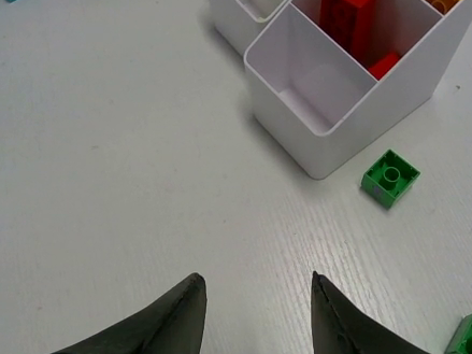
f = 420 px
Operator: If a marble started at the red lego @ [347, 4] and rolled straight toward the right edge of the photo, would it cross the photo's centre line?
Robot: no
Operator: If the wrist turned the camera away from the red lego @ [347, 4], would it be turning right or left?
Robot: left
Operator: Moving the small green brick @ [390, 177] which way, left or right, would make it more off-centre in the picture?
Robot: right
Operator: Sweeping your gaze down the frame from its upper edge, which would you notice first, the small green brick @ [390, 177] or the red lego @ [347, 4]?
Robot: the red lego
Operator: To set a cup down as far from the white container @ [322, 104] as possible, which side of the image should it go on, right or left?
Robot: left
